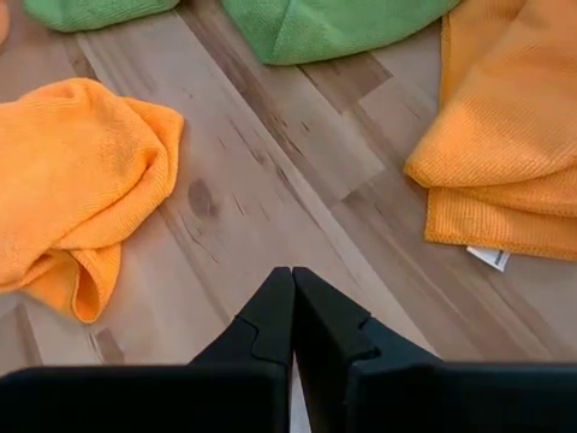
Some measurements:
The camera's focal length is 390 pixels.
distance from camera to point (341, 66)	27.5 centimeters.
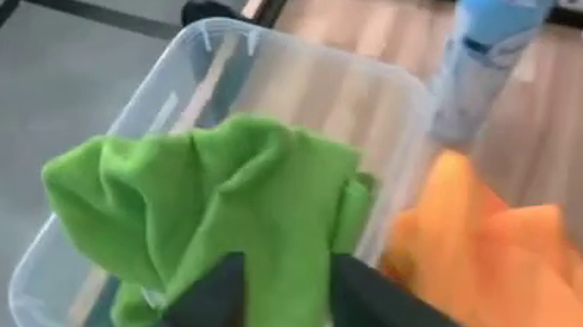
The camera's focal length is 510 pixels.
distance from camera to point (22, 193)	144.5 centimeters.
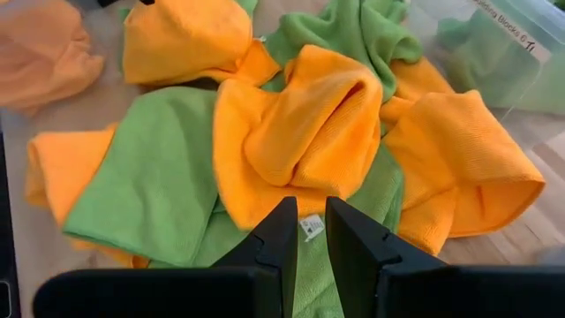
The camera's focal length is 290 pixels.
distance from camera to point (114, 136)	35.0 centimeters.
